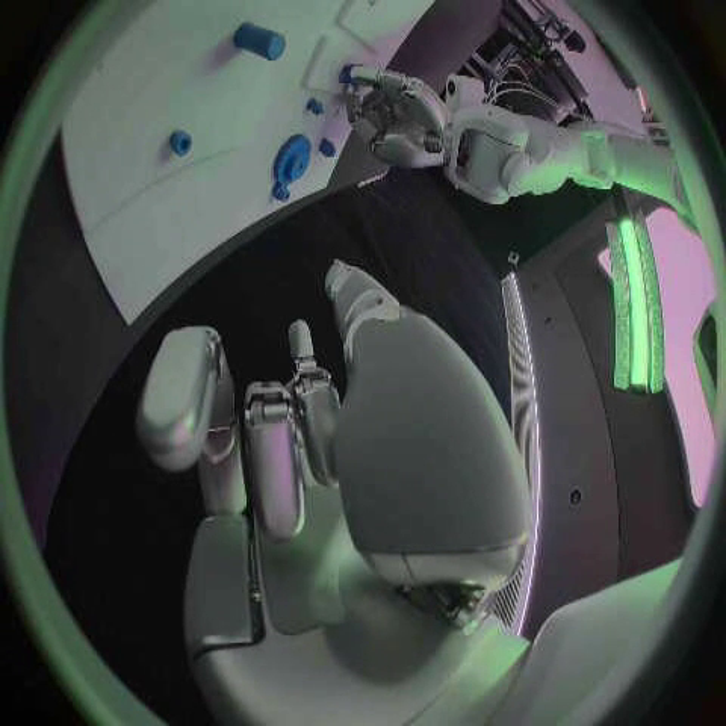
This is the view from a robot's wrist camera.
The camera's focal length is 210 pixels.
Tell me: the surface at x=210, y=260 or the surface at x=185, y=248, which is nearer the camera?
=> The surface at x=185, y=248.
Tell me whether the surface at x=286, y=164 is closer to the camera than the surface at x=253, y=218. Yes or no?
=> Yes.
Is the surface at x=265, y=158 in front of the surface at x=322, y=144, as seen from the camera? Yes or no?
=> Yes.
